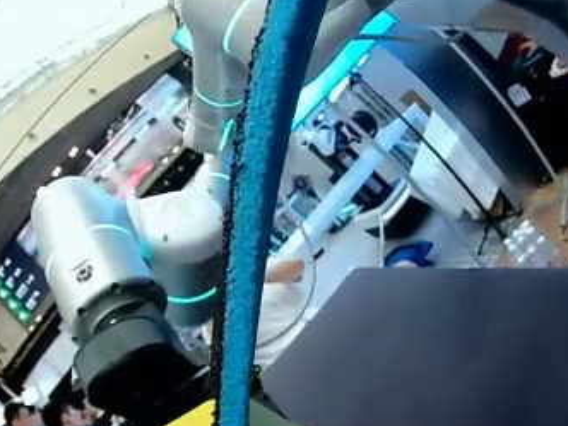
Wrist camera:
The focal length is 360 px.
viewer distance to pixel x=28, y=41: 364.0 centimetres
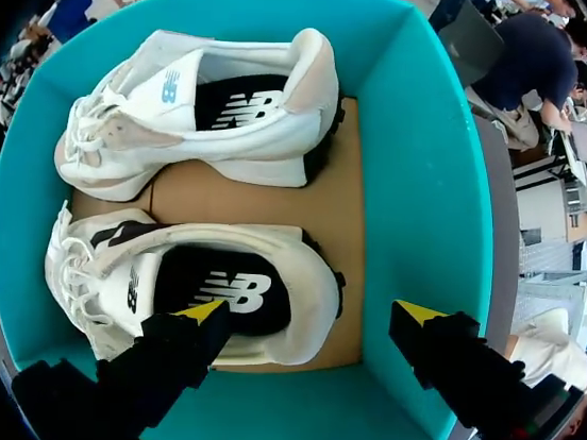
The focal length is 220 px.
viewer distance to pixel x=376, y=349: 16.0 centimetres
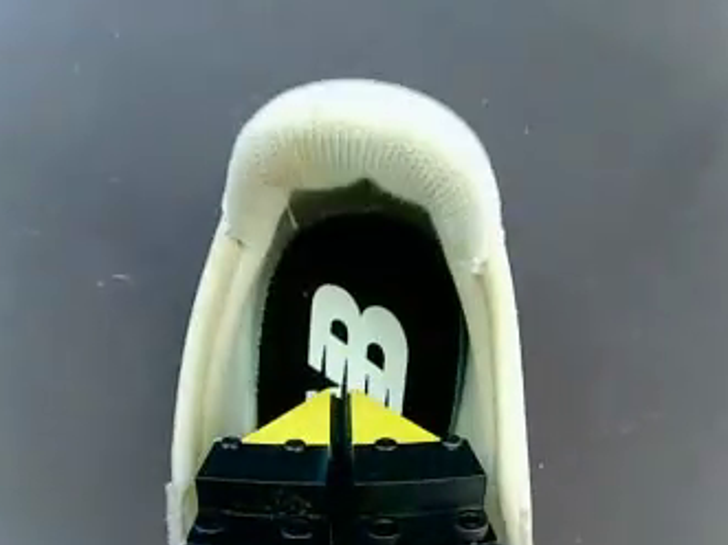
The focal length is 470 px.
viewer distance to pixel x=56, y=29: 19.1 centimetres
